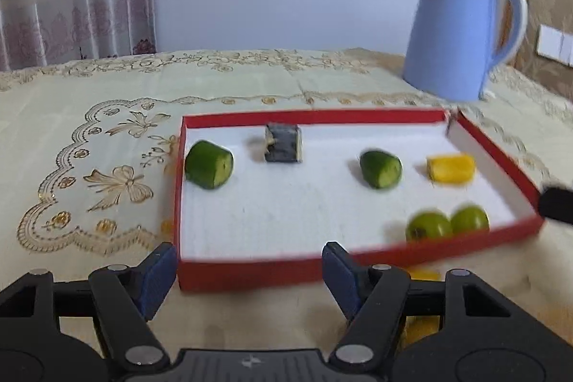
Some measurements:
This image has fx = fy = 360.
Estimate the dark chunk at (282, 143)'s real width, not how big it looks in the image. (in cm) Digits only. 3.1
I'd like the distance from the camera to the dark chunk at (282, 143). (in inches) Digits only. 12.4
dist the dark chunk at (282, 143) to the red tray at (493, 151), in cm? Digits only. 23.1
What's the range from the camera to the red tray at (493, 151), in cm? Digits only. 32.0
